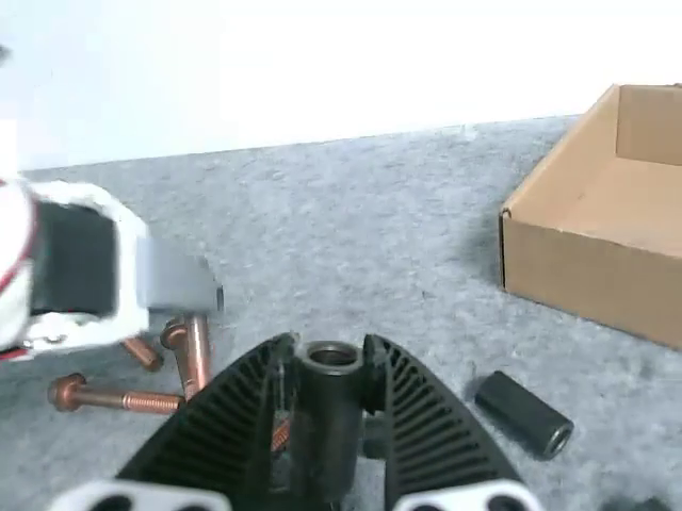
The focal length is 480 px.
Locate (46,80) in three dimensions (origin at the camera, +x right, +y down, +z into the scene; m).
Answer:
(-0.305, -0.175, 0.477)

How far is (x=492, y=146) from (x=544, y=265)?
0.166 meters

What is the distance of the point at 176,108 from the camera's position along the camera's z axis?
0.467 metres

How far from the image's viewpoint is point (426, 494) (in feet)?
0.248

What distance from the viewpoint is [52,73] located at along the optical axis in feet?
1.545

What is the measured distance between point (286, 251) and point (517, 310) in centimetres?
14.7

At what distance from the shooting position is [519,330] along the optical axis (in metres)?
0.223

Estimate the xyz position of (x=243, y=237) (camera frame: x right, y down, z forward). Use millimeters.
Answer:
(-76, -13, 332)

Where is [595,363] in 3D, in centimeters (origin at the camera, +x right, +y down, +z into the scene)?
(10.1, 4.5, 20.1)

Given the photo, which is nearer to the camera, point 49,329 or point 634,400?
point 49,329

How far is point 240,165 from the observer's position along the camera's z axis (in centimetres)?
42.3

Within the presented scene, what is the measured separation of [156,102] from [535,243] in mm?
400

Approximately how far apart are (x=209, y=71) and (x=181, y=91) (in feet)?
0.125

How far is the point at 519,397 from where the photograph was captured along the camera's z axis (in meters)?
0.180

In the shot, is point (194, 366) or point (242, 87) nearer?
point (194, 366)

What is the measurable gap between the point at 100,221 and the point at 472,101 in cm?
32.9

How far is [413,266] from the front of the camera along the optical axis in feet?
0.892

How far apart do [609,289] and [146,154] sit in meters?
0.466

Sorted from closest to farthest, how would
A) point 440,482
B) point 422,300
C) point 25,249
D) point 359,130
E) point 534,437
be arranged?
1. point 440,482
2. point 25,249
3. point 534,437
4. point 422,300
5. point 359,130

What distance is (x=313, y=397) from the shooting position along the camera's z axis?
0.109 meters

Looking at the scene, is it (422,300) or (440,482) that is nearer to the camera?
(440,482)

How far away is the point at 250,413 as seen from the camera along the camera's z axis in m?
0.093

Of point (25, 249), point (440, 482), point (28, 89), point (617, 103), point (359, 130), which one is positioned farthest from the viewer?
point (28, 89)
